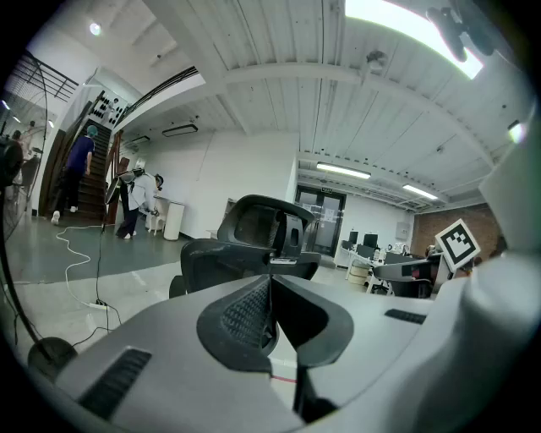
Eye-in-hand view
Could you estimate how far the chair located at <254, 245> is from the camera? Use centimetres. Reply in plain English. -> From the viewpoint of this photo, the chair located at <254, 245> is 36.1 centimetres away.
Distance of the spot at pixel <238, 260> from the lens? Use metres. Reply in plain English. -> The camera sees the spot at pixel <238, 260> at a depth of 0.335 metres.
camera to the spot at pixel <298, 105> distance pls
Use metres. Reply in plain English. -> In camera coordinates, the spot at pixel <298, 105> has a depth of 1.471 metres.
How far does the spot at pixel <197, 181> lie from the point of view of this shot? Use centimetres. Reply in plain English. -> Along the camera's viewing axis, the spot at pixel <197, 181> is 229.7 centimetres out.
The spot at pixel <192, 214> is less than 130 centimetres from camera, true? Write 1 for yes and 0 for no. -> 0
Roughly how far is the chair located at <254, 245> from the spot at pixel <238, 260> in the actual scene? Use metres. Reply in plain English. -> A string stretched from the chair located at <254, 245> to the spot at pixel <238, 260> would measure 0.059 metres.
